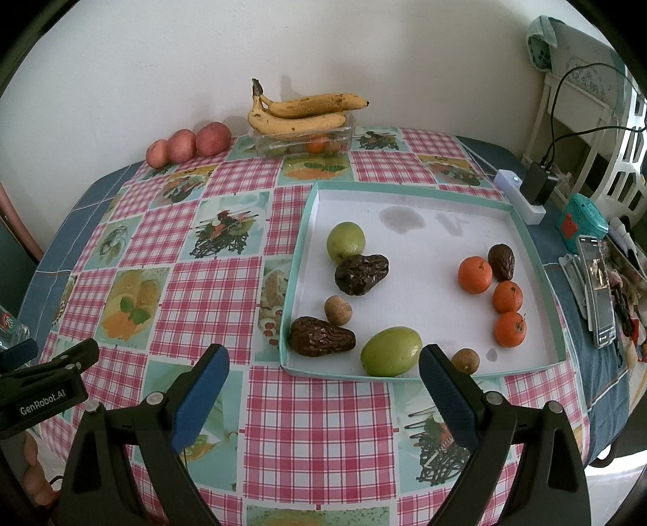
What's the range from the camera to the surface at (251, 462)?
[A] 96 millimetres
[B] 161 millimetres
B
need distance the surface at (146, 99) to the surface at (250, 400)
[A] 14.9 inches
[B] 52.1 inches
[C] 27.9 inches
C
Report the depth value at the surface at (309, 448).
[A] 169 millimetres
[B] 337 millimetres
A
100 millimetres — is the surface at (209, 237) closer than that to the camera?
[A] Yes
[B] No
B
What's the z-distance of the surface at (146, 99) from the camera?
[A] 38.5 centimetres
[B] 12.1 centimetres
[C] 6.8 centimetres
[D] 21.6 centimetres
A
